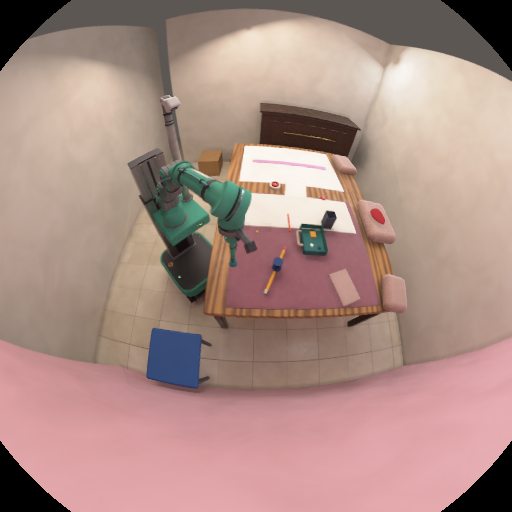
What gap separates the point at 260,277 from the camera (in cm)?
107.7

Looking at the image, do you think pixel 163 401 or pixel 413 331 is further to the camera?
pixel 413 331

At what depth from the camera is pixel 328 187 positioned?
5.167 feet

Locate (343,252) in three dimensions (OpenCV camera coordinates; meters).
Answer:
(0.595, -0.024, 1.200)

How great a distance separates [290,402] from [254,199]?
1398mm

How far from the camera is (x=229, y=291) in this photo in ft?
3.357

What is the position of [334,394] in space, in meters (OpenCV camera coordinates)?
(0.504, 0.889, 0.921)

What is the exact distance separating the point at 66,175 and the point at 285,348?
8.086ft

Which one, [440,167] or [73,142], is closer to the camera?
[73,142]

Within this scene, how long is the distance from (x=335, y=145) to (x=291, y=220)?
69.20 inches

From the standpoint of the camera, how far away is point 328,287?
3.485 feet

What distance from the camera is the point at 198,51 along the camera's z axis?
1.335m

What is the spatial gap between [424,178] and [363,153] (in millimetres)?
1391

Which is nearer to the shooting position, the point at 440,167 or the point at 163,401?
the point at 163,401

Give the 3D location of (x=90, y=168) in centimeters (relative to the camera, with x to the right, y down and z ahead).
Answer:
(-159.4, -84.3, 119.8)

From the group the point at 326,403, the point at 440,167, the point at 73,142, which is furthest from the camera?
the point at 440,167

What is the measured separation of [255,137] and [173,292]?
2.509m

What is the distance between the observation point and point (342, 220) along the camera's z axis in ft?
4.422

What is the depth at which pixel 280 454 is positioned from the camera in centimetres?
28.2

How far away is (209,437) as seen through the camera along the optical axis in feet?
1.205

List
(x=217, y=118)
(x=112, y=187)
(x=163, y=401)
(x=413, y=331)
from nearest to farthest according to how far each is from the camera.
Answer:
(x=163, y=401) → (x=413, y=331) → (x=112, y=187) → (x=217, y=118)

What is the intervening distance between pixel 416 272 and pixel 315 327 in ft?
4.003

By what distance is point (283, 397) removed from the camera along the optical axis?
0.999 m
